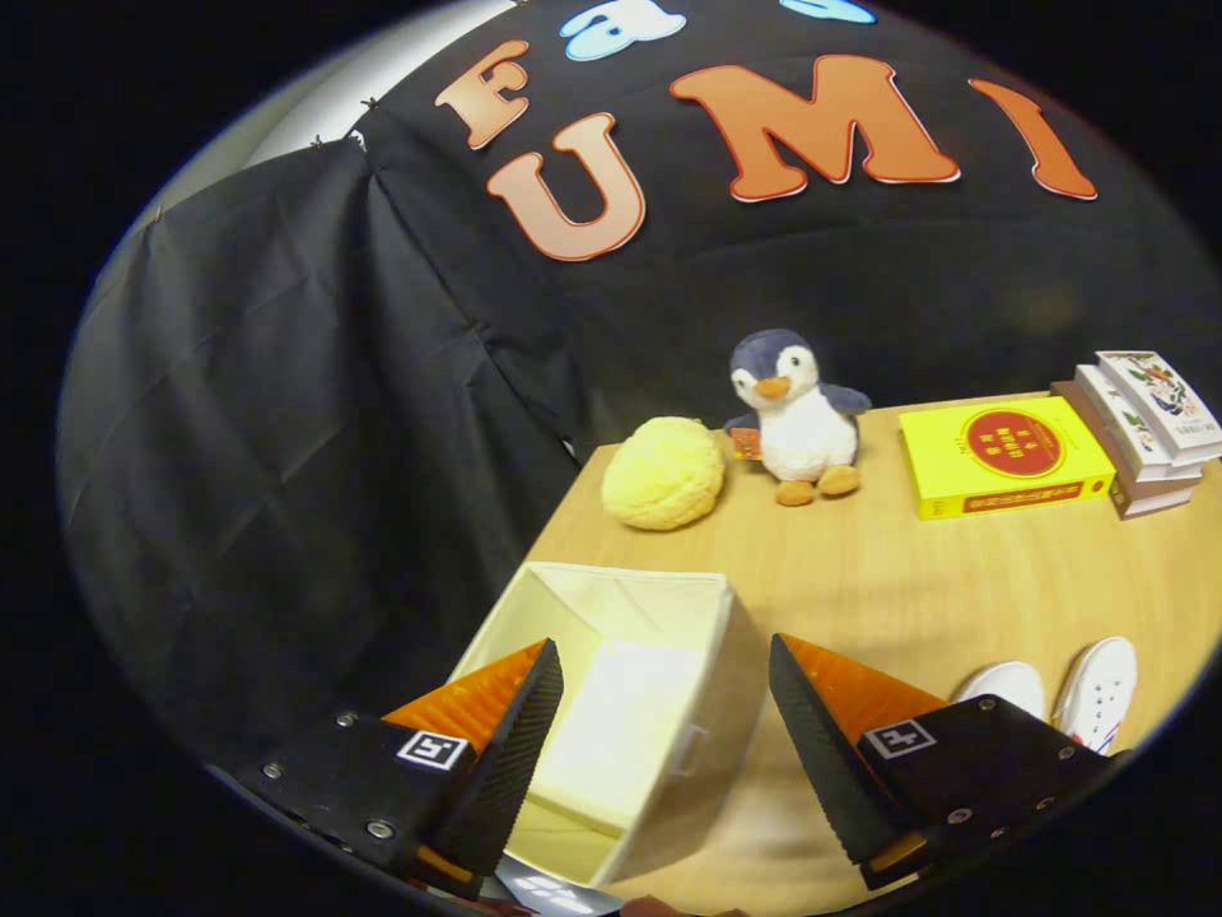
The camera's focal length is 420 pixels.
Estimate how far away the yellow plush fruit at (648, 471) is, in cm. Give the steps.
True size ~ 15.3 cm
Edges: (607, 468), (724, 478)
Size in pixels = sqrt((724 - 607)**2 + (478 - 468)**2) = 117 px
Distance from the camera = focal length * true size / size in pixels = 420 * 15.3 / 117 = 54.9 cm
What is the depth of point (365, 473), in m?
0.766
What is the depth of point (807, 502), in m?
0.504
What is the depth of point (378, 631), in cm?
74.9
